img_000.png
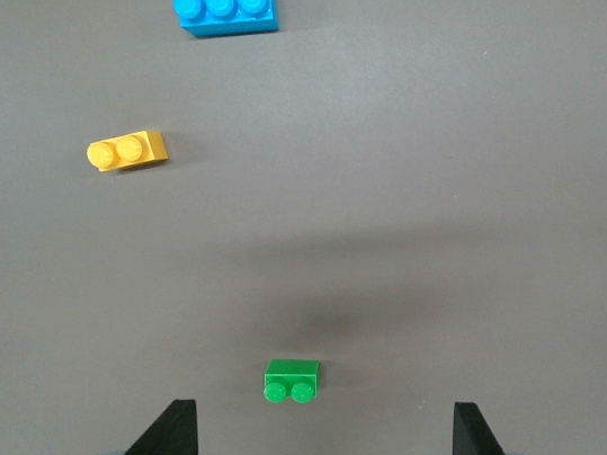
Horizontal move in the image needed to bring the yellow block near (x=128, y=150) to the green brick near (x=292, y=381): right.
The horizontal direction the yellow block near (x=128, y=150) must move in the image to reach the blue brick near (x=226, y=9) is right.
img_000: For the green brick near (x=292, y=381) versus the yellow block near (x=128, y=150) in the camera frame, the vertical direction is down.
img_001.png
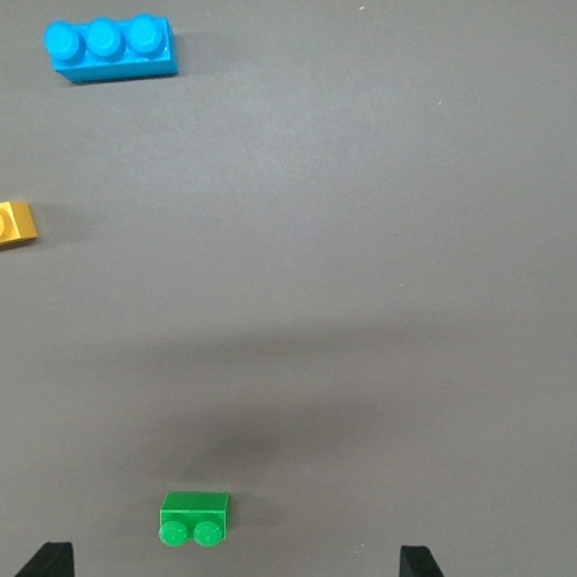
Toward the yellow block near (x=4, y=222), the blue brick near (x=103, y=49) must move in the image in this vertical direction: down.
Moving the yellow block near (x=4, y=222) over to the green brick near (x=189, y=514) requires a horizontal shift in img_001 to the right.
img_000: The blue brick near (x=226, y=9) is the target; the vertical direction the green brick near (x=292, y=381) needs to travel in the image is up.
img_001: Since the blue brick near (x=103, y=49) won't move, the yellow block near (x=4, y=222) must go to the right in the image to meet it.
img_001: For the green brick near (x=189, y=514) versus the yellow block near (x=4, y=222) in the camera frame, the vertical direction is down.
